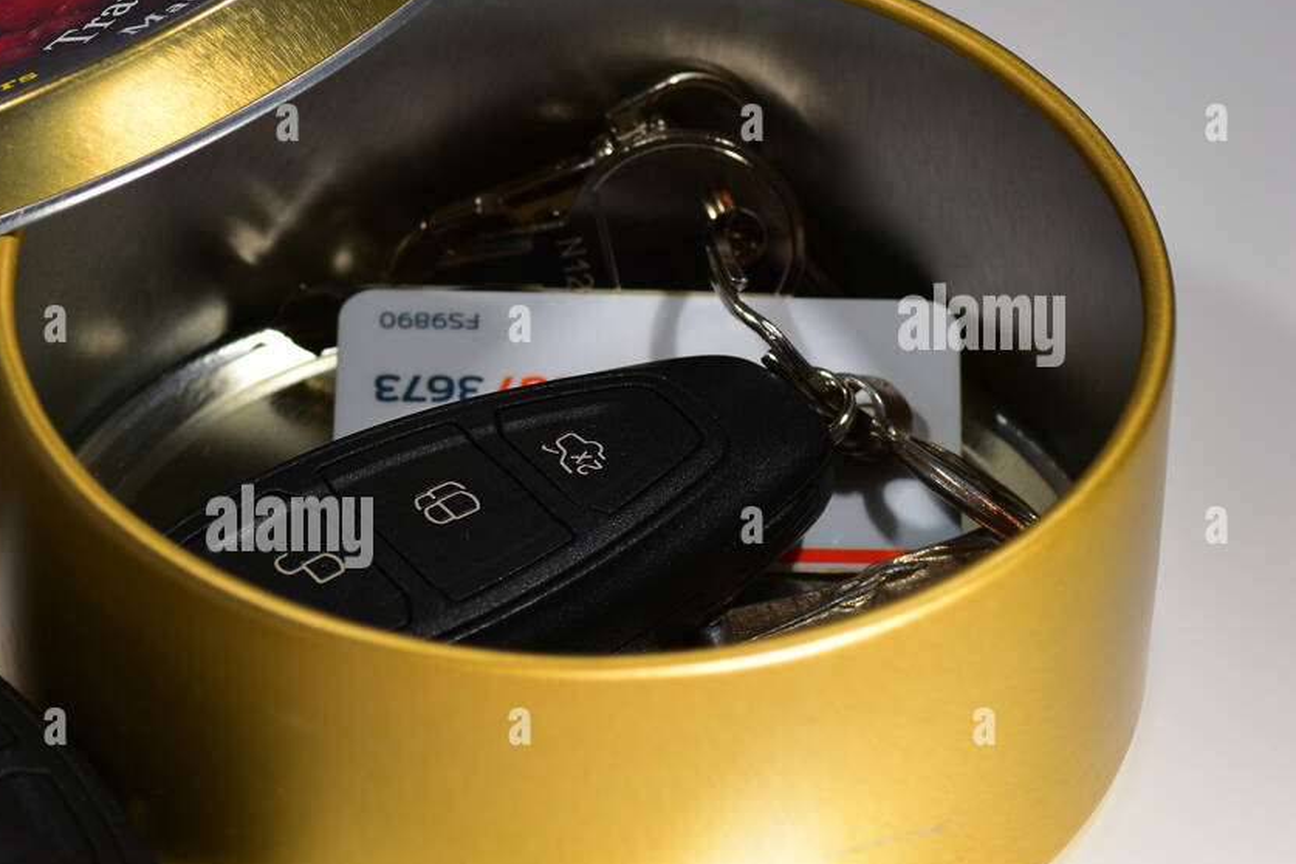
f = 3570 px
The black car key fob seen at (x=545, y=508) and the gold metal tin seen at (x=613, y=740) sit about 1.3 inches from each other.
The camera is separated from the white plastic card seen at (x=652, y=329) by 14.7 inches.
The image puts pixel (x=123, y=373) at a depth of 14.8 inches.
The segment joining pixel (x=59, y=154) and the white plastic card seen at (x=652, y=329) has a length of 3.0 inches.
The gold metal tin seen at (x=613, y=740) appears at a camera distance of 11.6 inches.
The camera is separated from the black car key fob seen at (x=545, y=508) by 12.7 inches.
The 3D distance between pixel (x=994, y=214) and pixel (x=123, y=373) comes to 3.6 inches.
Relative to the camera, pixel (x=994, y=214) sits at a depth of 14.2 inches.
